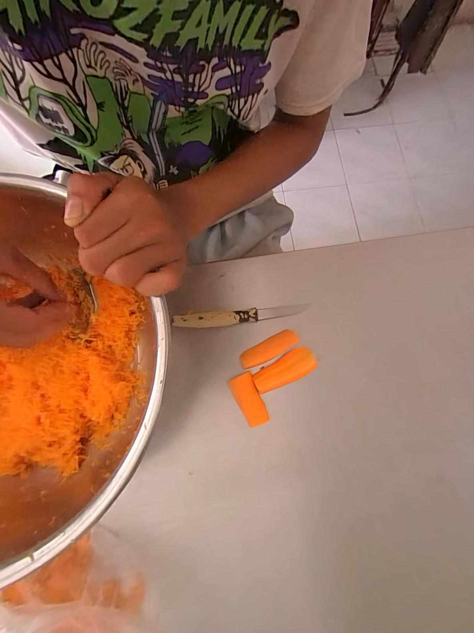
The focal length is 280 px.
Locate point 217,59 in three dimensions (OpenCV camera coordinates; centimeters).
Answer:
(-1.6, -20.9, 22.9)

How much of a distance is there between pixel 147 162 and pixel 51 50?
0.410ft

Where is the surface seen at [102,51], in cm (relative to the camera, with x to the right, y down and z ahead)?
(-10.5, -20.7, 21.9)

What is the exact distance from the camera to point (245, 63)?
0.817 ft

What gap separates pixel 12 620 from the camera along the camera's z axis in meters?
0.195

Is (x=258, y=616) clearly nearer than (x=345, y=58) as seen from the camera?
No

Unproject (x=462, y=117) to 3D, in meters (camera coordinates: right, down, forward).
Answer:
(1.121, -0.990, 1.393)

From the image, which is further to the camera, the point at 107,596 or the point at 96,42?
the point at 107,596

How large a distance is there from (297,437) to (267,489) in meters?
0.282

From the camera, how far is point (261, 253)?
16.90 inches

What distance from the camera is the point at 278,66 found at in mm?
281

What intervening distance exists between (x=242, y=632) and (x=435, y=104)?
254.1cm

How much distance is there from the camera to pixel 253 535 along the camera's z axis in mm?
1227

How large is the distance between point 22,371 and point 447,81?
84.88 inches

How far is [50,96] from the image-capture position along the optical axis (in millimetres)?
219

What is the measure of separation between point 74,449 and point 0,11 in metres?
0.336

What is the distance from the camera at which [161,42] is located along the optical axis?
0.660ft

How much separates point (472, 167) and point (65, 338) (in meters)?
1.777

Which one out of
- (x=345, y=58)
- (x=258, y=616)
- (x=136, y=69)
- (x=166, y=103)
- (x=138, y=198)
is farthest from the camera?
(x=258, y=616)

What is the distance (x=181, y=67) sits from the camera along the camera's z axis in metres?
0.220

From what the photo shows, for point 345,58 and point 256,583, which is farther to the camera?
point 256,583

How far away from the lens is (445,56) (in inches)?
57.12

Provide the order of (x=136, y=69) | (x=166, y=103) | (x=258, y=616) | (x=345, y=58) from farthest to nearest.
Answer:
(x=258, y=616), (x=345, y=58), (x=166, y=103), (x=136, y=69)
